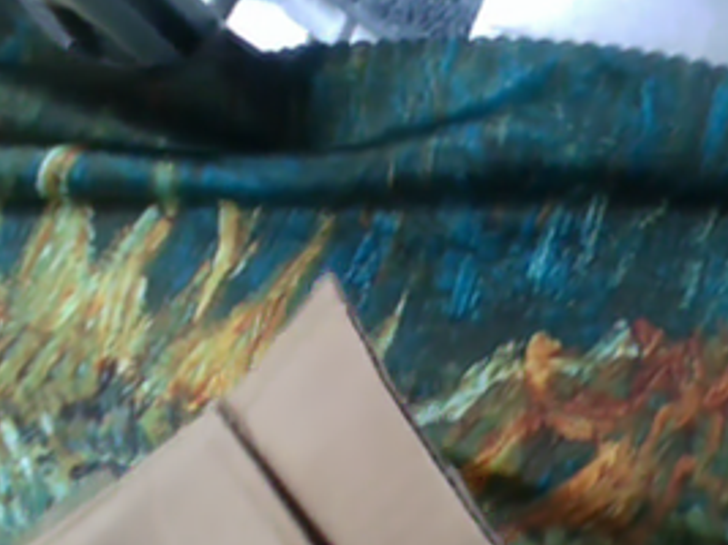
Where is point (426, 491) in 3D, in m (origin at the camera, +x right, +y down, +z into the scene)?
(0.014, 0.049, 0.274)

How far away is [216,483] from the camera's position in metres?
0.307

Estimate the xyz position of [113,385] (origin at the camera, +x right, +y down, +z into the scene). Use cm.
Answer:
(-9.1, 4.2, 46.6)

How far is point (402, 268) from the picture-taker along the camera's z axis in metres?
0.453

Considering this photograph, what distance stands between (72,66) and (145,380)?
11.3 cm

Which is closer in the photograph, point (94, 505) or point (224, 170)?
point (94, 505)

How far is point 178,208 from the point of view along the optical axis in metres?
0.468

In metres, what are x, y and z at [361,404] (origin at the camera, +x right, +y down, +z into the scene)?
(-0.001, 0.030, 0.282)

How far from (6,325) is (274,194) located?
113 mm

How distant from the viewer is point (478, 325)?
443 millimetres

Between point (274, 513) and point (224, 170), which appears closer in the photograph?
point (274, 513)

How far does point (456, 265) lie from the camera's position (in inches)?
17.69

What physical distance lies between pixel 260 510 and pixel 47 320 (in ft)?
0.645

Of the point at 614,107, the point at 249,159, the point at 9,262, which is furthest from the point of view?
the point at 9,262

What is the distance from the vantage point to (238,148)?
0.451 meters

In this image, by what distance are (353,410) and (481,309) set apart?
0.167m

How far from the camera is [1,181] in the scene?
18.06 inches

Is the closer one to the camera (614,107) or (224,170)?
(614,107)

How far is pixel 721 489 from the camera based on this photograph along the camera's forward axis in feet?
1.367

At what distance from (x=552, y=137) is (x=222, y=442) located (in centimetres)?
16.5

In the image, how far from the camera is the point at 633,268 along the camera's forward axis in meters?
0.436

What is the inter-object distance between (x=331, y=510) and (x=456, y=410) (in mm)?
150

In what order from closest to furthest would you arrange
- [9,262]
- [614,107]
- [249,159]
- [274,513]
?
[274,513], [614,107], [249,159], [9,262]
